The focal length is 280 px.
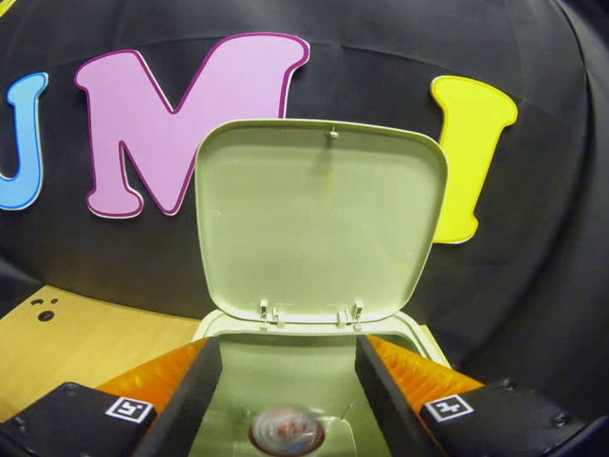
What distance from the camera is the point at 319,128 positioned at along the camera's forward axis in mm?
180

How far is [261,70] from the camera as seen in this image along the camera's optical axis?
0.289 meters

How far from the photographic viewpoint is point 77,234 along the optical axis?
39.8 cm

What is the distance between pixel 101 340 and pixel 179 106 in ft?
1.916

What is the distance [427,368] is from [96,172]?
47.9 cm

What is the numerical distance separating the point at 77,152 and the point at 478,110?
626mm

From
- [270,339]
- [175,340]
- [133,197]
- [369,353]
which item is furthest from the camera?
[175,340]

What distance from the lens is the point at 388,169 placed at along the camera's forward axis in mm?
197

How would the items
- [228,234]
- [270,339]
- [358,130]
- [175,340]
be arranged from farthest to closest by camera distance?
[175,340], [270,339], [228,234], [358,130]

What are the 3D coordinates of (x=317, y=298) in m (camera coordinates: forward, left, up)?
(0.241, -0.012, -0.071)

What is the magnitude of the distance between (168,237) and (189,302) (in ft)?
0.619

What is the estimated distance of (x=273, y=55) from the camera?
280 millimetres

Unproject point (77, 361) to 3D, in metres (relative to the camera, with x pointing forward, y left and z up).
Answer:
(0.369, 0.479, -0.332)

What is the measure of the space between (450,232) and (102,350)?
751 mm

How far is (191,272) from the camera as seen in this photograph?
45.7 cm

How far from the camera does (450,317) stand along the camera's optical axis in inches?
21.03

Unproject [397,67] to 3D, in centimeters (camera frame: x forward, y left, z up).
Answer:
(29.2, -12.8, 23.9)

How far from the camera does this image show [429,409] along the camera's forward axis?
64 mm

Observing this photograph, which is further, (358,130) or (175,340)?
(175,340)

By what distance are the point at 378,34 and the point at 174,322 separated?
0.746 meters

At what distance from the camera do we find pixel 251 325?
0.238 meters

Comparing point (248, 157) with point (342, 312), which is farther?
point (342, 312)

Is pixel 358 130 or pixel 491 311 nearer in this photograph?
pixel 358 130
